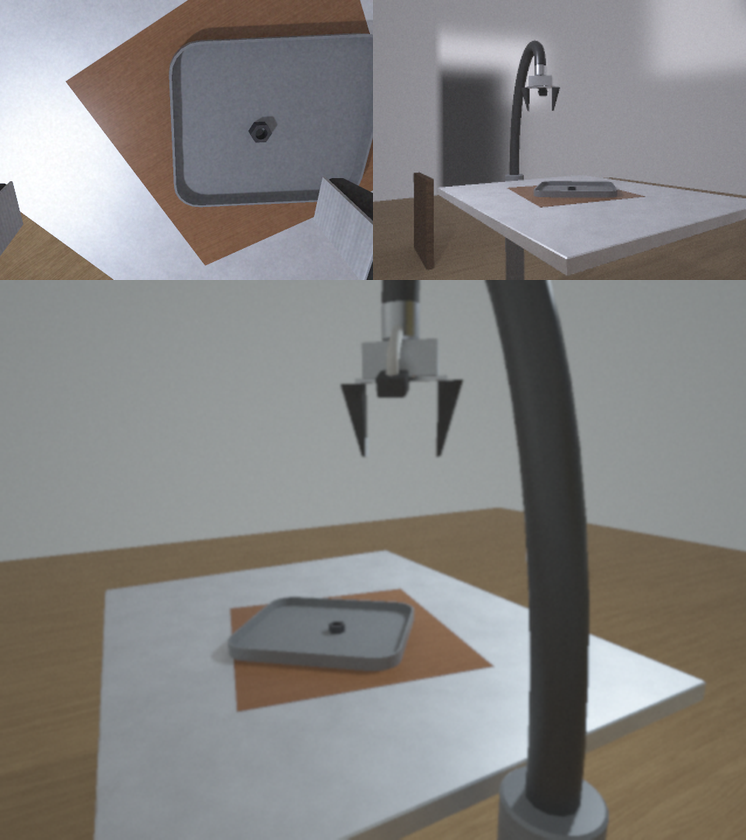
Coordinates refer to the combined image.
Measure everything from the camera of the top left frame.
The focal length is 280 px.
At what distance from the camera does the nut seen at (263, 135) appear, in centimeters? It's about 40 cm away.
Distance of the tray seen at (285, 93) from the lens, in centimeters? Around 39 cm.
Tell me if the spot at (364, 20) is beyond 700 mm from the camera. no
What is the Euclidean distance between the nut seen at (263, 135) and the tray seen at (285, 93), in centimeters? 6 cm
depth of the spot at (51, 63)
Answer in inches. Close to 14 in.
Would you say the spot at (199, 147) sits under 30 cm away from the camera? no
